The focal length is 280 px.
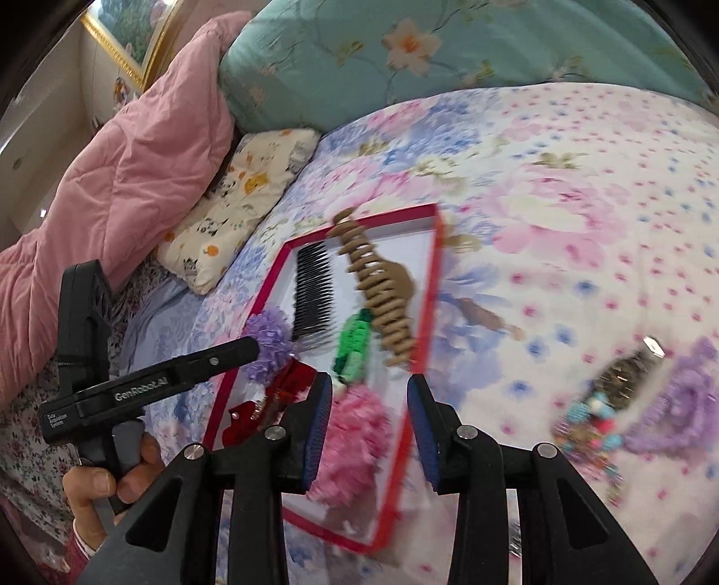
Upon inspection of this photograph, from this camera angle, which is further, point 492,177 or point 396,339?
point 492,177

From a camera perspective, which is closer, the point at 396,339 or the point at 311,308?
the point at 396,339

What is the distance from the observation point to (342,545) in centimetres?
12.4

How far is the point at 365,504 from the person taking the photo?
0.157 m

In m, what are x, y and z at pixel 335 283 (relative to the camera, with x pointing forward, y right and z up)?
(0.293, -0.031, 0.027)

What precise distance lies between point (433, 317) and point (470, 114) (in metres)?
0.322

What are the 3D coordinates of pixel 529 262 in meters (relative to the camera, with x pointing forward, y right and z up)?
(0.189, 0.129, 0.037)

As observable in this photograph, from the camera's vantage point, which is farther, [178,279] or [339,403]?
[178,279]

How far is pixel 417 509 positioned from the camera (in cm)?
14.1

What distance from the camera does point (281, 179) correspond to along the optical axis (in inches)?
20.80

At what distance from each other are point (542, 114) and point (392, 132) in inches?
9.78

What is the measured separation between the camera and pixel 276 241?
42.6cm

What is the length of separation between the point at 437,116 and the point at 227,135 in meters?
0.517

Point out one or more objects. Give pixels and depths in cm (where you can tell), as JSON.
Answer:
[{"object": "beaded trinket", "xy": [589, 418], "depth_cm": 11.7}, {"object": "floral bedspread", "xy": [561, 216], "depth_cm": 19.1}, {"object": "dark clip", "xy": [629, 373]}]

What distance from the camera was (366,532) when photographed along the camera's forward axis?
0.144 meters

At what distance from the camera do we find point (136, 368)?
0.449 m

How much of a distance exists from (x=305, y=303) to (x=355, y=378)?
0.127 m

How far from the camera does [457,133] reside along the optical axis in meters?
0.325
